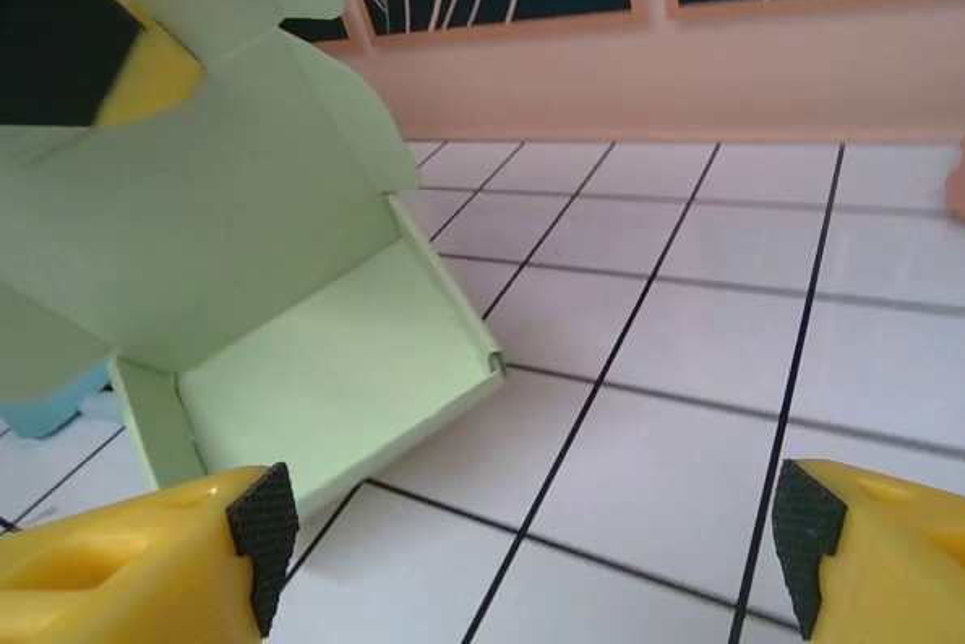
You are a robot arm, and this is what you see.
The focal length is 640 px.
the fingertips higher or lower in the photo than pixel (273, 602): Higher.
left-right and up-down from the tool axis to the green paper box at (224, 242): 14.3 cm left and 5.5 cm down.
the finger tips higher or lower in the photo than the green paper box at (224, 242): Lower.
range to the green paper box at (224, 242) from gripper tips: 25.8 cm.
